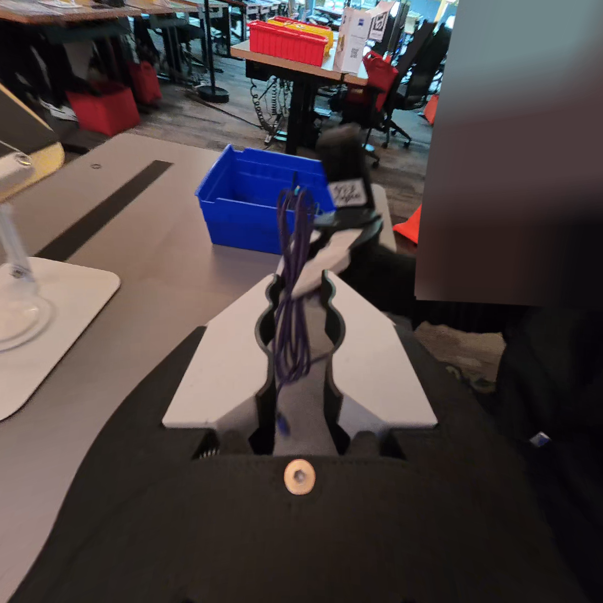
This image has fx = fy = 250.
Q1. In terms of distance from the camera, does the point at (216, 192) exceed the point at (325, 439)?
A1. Yes

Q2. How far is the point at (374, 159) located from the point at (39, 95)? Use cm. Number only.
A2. 297.4

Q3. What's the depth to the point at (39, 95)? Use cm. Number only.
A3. 205.0

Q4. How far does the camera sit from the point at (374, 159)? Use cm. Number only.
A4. 267.7

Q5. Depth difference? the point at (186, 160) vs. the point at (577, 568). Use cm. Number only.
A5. 44.2

